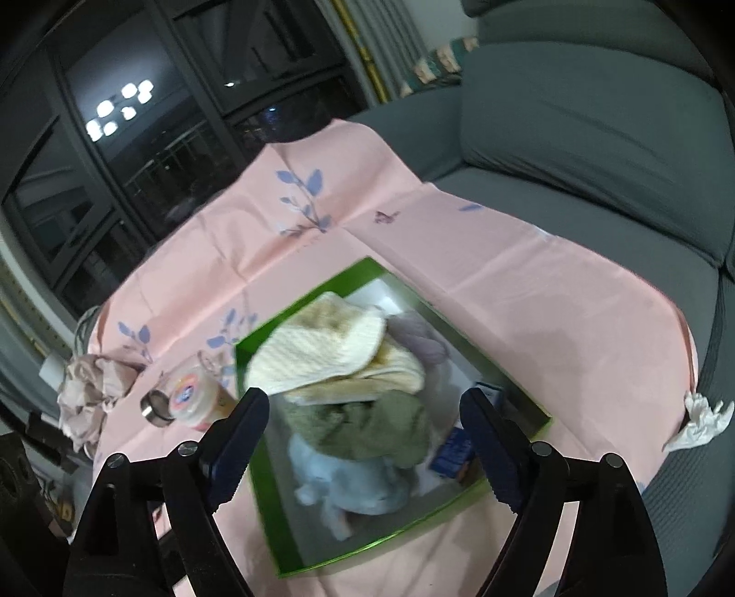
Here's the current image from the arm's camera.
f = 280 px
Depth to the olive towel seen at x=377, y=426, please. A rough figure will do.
16 centimetres

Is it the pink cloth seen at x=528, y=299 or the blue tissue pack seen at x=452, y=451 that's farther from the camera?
The pink cloth

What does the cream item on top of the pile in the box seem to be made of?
It seems to be made of soft, textured fabric.

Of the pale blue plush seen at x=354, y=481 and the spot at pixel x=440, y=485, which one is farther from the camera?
The spot at pixel x=440, y=485

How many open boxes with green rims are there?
Just one

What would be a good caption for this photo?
A gripper reaches over an open box of soft items on a covered surface beside a sofa.

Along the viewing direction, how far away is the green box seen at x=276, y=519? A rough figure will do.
17 centimetres

